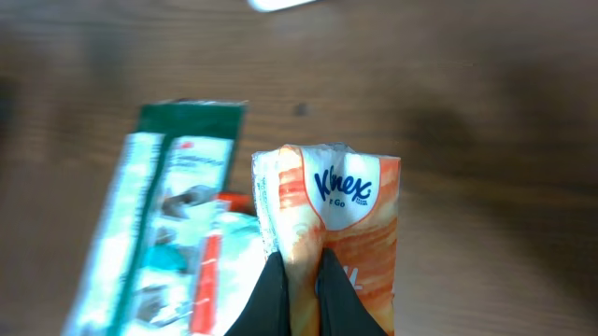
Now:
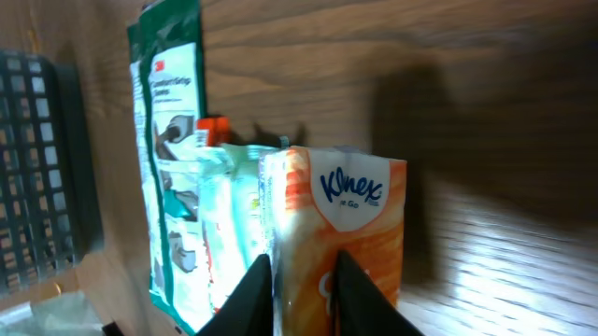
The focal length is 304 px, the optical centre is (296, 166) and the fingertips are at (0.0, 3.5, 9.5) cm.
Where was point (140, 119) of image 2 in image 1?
[142, 179]
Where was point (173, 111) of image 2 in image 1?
[196, 181]
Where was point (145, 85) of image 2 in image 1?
[161, 153]
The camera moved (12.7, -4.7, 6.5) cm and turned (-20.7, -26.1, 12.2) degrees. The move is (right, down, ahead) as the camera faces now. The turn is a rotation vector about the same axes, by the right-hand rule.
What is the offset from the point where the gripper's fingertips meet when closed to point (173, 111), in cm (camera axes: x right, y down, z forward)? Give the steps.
Match in image 1: (196, 181)
Lens distortion: small
With the camera's turn undone = (196, 181) rotated by (20.7, 26.1, -12.2) degrees = (331, 75)
Parallax in x = 331 - 173 = 158 px
Pixels from centre = 331 - 296 = 35 px
Depth = (focal length × move right - pixels from centre × move ahead) / parallax = (304 × 12.7 - 35 × 6.5) / 158 = (3860.8 - 227.5) / 158 = 3633.3 / 158 = 23.0 cm
Right of the camera = (x - centre x) × depth / focal length = (173 - 296) × 23.0 / 304 = -9.3 cm
Down from the camera = (y - centre y) × depth / focal length = (111 - 166) × 23.0 / 304 = -4.2 cm
From the fingertips = (right, down, depth) - fingertips = (-9.3, -4.2, 23.0) - (0.0, 3.5, 9.5) = (-9.3, -7.7, 13.5) cm
Between the fingers? no
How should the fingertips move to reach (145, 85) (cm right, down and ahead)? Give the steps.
Match in image 1: (161, 153)
Lens distortion: small
With the camera's turn undone = (161, 153) rotated by (20.7, 26.1, -12.2) degrees = (292, 56)
Parallax in x = 292 - 145 = 147 px
Pixels from centre = 292 - 296 = -4 px
Depth = (focal length × move right - pixels from centre × move ahead) / parallax = (304 × 12.7 - (-4) × 6.5) / 147 = (3860.8 - (-26)) / 147 = 3886.8 / 147 = 26.4 cm
Right of the camera = (x - centre x) × depth / focal length = (145 - 296) × 26.4 / 304 = -13.1 cm
Down from the camera = (y - centre y) × depth / focal length = (85 - 166) × 26.4 / 304 = -7.0 cm
From the fingertips = (right, down, depth) - fingertips = (-13.1, -7.0, 26.4) - (0.0, 3.5, 9.5) = (-13.1, -10.5, 16.9) cm
Between the fingers? no
